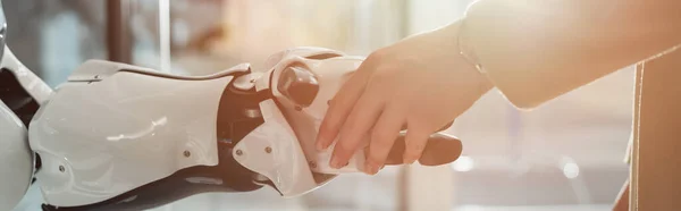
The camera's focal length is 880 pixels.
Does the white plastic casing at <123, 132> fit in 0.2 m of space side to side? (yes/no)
Yes

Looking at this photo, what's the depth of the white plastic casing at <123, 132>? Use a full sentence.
The camera sees the white plastic casing at <123, 132> at a depth of 0.884 m.

